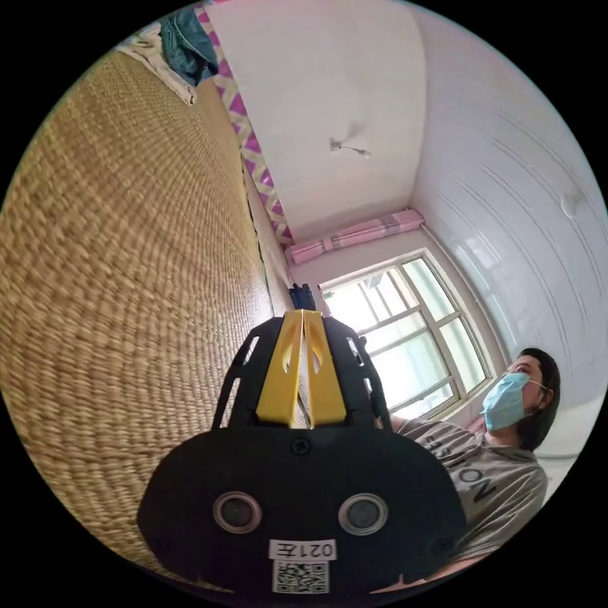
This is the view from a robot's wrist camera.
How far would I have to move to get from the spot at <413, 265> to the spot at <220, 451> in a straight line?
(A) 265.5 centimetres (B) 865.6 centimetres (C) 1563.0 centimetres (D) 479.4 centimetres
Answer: A
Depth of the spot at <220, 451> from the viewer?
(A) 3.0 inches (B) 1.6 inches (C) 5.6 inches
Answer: B
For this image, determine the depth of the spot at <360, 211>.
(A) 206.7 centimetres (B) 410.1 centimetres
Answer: A
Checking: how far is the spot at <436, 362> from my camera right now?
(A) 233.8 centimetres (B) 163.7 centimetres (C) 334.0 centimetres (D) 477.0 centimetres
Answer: B
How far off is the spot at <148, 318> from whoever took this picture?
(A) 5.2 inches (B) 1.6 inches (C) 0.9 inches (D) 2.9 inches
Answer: D
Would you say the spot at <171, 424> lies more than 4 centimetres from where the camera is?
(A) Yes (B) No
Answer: A
